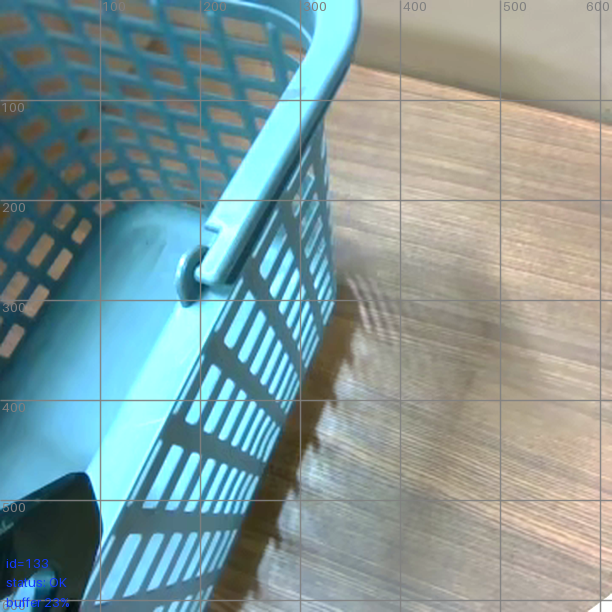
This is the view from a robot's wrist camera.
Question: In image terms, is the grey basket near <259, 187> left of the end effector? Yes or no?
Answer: yes

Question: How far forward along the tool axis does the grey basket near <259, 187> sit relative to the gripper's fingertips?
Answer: 12.0 centimetres

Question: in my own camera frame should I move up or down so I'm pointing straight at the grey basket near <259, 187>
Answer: up

